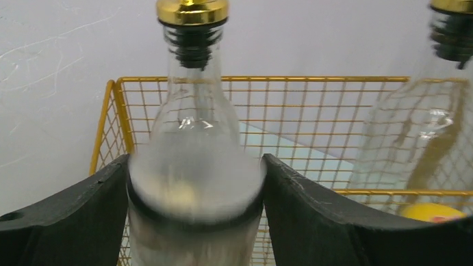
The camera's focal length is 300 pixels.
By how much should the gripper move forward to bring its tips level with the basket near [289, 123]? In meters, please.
0.246 meters
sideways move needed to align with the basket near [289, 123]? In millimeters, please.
Right: 155 millimeters
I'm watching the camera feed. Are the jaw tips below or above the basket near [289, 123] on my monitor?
Below
